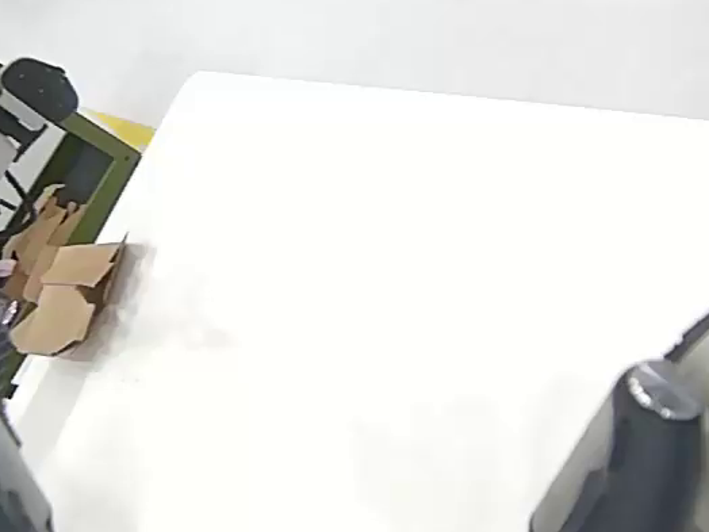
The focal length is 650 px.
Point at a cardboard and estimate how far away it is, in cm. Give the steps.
Location: (72, 272)
Opposite edges: (43, 353), (85, 245)
Span in pixels = sqrt((85 - 43)**2 + (353 - 245)**2) = 116 px
True span ~ 13.0 cm
Depth = focal length * true span / span in pixels = 650 * 13.0 / 116 = 72.8 cm
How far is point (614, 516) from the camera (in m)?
0.066
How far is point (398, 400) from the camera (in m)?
0.436
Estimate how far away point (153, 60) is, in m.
2.504
